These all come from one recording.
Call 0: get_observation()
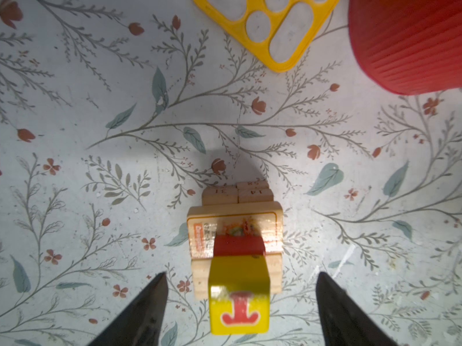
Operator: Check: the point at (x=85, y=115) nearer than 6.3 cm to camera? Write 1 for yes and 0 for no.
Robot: 0
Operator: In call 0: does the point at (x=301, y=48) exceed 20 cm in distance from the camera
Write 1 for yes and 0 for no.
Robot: 0
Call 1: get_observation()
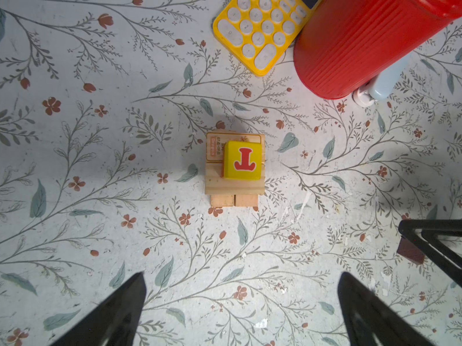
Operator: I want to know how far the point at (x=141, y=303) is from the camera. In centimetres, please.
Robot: 9.4 cm
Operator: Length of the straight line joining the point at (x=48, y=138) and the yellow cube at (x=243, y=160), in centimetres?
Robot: 20.4 cm
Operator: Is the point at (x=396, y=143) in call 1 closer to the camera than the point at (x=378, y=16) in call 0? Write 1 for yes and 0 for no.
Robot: 0
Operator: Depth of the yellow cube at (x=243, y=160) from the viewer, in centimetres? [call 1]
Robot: 16.0 cm
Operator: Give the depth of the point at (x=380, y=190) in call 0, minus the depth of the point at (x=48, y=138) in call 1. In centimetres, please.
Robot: -4.9 cm
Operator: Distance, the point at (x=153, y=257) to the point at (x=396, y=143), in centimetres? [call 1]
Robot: 36.2 cm
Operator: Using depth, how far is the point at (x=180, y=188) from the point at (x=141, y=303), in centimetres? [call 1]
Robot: 13.9 cm
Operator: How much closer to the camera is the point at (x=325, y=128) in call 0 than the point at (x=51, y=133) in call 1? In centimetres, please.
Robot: 6.0 cm
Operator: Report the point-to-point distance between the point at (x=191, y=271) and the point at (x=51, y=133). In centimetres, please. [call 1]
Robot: 19.9 cm
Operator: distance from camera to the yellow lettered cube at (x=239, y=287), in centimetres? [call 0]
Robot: 9.1 cm
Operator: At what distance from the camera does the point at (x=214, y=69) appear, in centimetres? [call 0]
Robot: 14.2 cm
